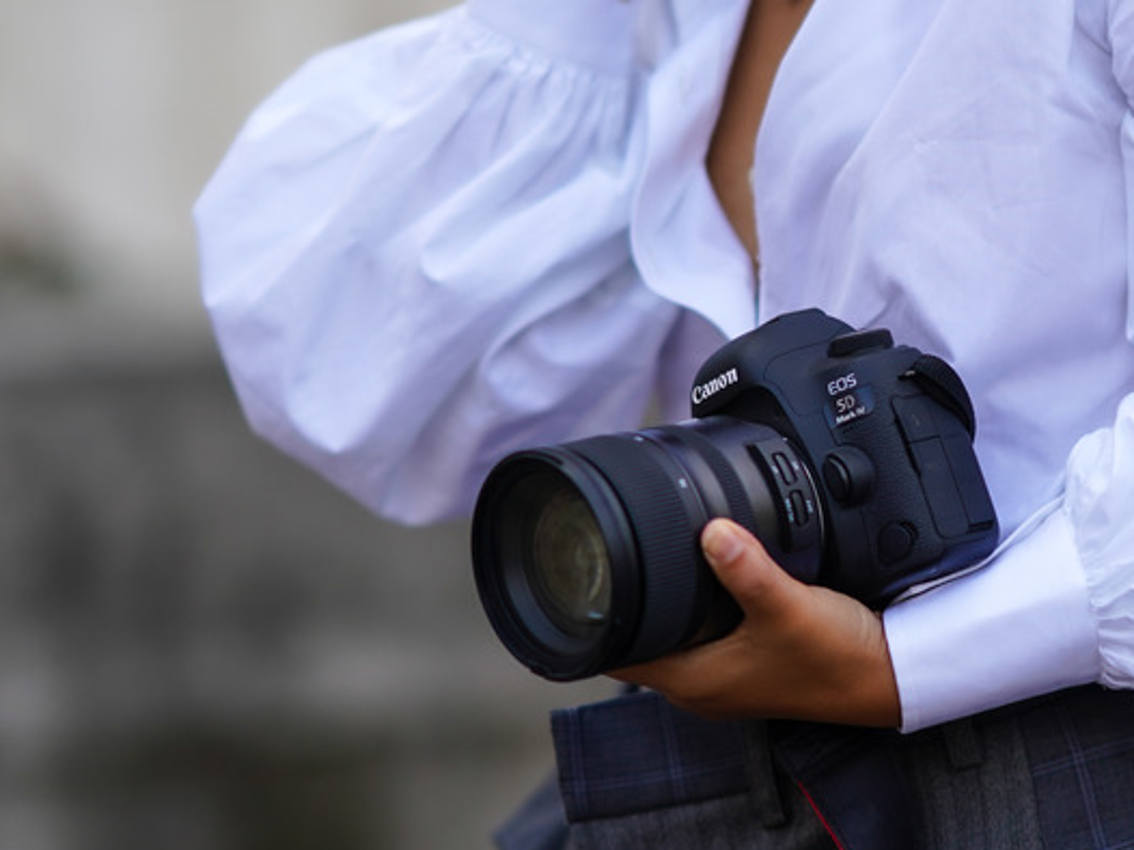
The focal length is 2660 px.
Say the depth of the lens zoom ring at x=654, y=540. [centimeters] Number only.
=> 93.6
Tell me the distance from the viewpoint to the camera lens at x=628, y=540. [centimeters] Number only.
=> 93.3
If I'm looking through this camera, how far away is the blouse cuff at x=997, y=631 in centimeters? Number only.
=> 98.1
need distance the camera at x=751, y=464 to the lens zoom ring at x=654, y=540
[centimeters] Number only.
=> 6.1
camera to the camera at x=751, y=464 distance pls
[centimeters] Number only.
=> 98.1
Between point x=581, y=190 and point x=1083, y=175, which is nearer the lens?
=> point x=1083, y=175
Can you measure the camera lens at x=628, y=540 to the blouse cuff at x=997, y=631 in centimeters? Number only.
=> 14.4
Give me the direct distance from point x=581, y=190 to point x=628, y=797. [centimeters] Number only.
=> 29.2
